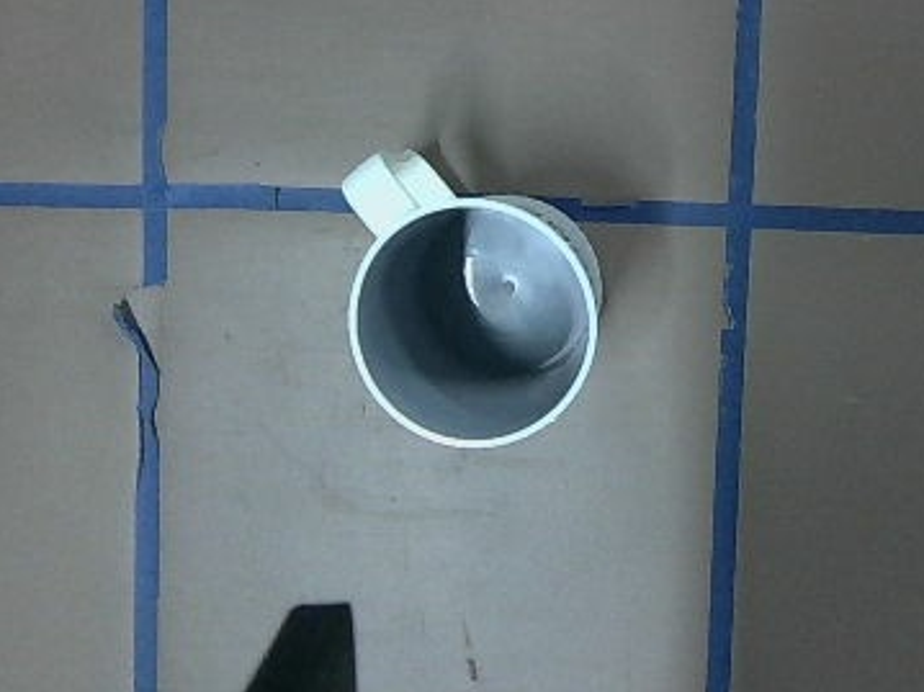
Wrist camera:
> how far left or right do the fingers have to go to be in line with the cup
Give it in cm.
7.3 centimetres to the left
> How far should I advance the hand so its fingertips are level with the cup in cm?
32.9 centimetres
